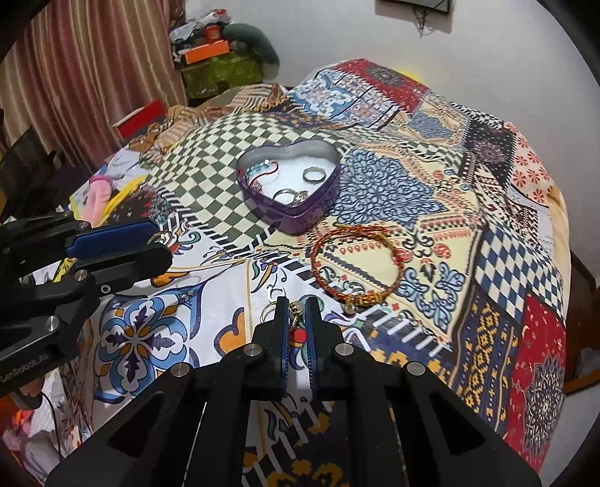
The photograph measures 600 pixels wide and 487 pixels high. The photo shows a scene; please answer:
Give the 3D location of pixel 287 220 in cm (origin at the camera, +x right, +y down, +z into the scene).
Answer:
(-0.4, -2.2, 18.5)

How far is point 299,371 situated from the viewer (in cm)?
10.9

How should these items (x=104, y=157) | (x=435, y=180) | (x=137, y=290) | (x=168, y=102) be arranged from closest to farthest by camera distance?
(x=137, y=290) < (x=435, y=180) < (x=104, y=157) < (x=168, y=102)

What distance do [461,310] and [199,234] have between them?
226mm

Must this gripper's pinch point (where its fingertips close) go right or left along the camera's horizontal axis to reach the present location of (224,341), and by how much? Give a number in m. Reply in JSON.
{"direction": "left", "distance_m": 0.039}

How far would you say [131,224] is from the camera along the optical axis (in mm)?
108

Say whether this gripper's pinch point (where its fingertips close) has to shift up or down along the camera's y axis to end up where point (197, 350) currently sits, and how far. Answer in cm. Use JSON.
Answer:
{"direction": "down", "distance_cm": 2.1}

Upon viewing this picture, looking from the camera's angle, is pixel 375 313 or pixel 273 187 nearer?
pixel 375 313

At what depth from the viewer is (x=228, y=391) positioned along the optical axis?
2.26 inches

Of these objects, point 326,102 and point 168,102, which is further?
point 168,102

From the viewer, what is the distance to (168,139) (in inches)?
26.75

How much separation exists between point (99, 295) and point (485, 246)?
0.893 ft

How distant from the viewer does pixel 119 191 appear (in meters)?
0.523

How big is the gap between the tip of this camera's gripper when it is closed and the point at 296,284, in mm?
19

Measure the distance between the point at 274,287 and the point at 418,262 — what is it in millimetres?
100

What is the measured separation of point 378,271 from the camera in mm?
140

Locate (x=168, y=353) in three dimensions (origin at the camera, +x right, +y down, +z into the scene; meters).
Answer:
(-0.070, 0.060, 0.109)

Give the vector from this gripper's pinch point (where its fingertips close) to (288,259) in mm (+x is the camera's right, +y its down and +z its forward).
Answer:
(-4, -29, 24)

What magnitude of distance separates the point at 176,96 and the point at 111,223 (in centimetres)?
169.5

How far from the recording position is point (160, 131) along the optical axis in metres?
0.727

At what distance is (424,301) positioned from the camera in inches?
5.23

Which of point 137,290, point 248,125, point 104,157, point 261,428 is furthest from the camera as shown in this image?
point 104,157

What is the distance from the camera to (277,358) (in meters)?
0.076

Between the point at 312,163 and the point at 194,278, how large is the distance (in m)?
0.151

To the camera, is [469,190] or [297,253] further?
[469,190]

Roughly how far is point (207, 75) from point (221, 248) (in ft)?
5.035

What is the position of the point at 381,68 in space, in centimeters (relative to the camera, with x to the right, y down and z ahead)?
(26.1, -52.7, 49.0)
